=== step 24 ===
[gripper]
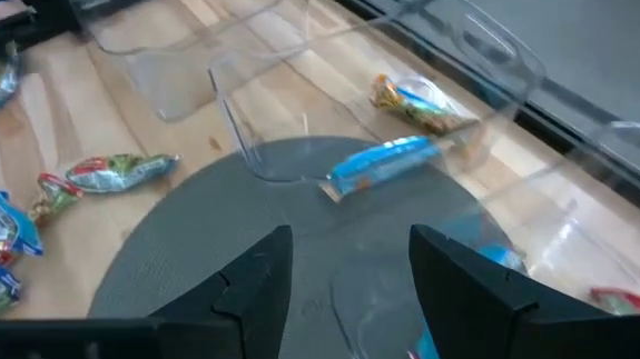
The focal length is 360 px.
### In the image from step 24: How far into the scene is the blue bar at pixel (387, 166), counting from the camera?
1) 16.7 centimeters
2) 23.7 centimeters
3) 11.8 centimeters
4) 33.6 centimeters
4

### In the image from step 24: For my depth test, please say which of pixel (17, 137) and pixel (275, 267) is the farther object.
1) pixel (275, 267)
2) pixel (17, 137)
2

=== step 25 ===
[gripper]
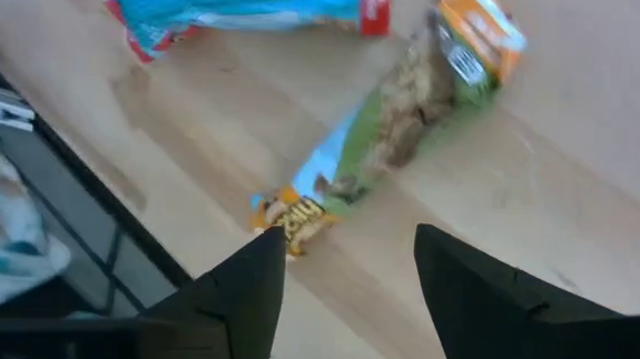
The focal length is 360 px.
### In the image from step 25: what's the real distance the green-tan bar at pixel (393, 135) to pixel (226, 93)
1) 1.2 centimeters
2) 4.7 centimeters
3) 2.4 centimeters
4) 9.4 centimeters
4

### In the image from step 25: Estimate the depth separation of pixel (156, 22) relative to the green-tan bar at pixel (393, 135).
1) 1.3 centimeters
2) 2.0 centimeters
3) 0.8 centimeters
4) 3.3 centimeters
4

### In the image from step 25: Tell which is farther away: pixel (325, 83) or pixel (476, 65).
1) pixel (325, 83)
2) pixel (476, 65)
1

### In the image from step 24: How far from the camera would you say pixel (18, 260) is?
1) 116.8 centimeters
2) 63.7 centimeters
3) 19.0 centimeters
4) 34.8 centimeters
4

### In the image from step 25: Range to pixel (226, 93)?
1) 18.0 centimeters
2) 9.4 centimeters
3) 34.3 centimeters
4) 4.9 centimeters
1

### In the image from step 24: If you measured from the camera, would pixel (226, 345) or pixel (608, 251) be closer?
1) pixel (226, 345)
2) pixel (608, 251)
1

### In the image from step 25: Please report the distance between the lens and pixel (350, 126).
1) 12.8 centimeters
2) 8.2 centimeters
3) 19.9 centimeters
1

